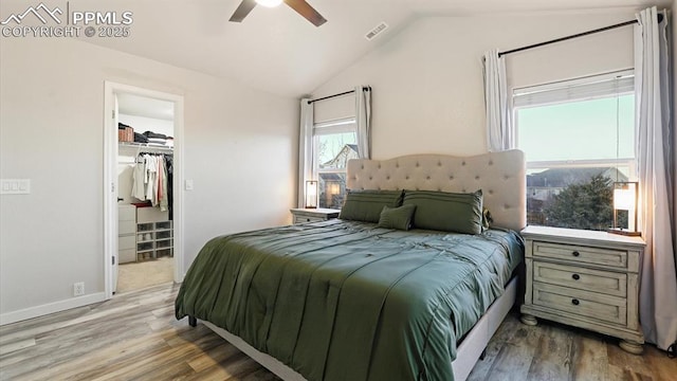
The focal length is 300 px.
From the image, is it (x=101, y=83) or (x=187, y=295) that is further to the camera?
(x=101, y=83)

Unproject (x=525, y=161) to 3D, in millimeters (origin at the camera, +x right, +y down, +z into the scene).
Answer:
(1804, -281, 2855)

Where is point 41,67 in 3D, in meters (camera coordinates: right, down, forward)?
(-2.61, -1.08, 2.60)

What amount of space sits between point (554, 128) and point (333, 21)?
2529 millimetres

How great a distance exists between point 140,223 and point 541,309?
5075 millimetres

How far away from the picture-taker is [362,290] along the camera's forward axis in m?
1.32

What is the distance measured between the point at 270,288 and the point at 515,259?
199 centimetres

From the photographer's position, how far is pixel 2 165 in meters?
2.44

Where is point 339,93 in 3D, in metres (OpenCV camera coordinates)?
(0.01, -1.43, 4.36)

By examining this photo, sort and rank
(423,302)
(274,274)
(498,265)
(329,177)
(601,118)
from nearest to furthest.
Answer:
(423,302), (274,274), (498,265), (601,118), (329,177)

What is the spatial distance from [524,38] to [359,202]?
2.31m

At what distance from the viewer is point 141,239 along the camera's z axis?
445 centimetres

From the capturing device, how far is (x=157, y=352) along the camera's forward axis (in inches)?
79.3

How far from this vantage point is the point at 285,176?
4652mm

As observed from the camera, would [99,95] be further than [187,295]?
Yes

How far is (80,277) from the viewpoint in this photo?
283 centimetres

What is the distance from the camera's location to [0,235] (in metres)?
2.45

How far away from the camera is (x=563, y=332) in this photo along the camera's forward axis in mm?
2320

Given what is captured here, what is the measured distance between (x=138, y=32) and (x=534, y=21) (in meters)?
3.80

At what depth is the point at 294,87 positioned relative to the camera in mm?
4426

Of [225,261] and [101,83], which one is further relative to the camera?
[101,83]

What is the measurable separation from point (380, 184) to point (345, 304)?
8.46 ft

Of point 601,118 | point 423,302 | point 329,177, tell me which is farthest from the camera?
point 329,177
